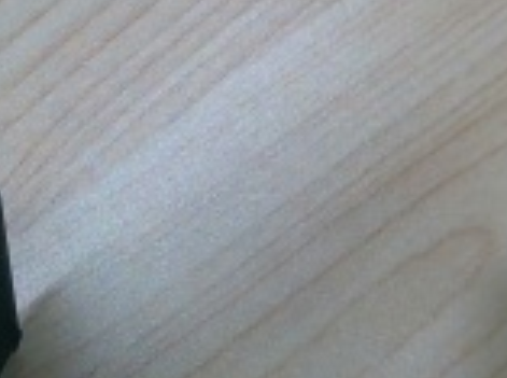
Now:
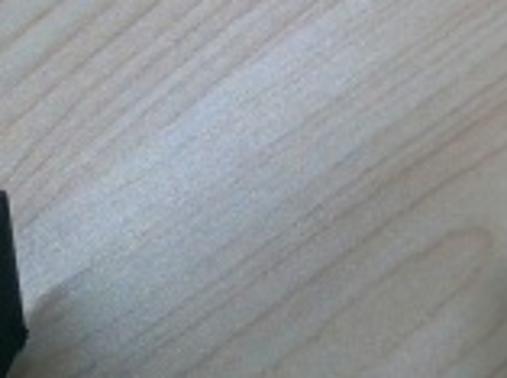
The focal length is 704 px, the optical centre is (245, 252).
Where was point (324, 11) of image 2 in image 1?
[321, 10]
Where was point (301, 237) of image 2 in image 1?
[302, 238]
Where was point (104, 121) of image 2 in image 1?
[102, 123]
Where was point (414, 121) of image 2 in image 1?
[414, 120]
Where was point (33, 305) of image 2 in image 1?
[34, 308]
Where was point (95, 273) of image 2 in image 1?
[95, 276]
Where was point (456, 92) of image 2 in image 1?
[455, 90]
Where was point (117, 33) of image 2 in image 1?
[114, 35]
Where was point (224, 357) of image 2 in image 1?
[227, 359]
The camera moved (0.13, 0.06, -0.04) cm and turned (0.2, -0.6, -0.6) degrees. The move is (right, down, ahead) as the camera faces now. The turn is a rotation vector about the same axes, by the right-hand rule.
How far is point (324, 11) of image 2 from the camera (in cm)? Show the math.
Same point in image 1: (321, 10)
Lens distortion: small
With the camera's turn undone = (321, 10) rotated by (-0.2, 0.6, 0.6) degrees = (331, 13)
Disparity in x = 331 - 324 = 7 px, too small to triangulate
Depth ~ 12.6 cm
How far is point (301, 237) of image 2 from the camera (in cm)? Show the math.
Same point in image 1: (302, 238)
Lens distortion: small
With the camera's turn undone = (302, 238) rotated by (-0.2, 0.6, 0.6) degrees = (310, 241)
Disparity in x = 310 - 301 = 9 px, too small to triangulate
Depth ~ 10.8 cm
